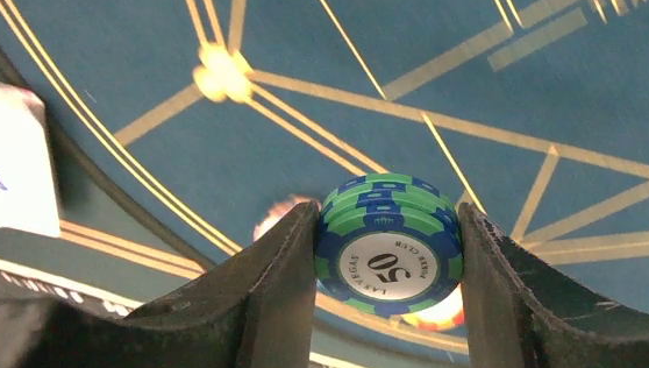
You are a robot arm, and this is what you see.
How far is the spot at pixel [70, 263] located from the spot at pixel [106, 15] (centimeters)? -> Approximately 14.7 cm.
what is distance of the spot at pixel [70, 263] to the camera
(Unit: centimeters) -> Roughly 29.7 cm from the viewpoint.
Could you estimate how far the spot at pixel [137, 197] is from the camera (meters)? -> Roughly 0.262 m.
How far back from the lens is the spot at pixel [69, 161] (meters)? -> Looks like 0.257 m.
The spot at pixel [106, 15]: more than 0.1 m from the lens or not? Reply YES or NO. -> YES
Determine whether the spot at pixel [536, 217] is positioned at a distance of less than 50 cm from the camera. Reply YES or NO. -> YES
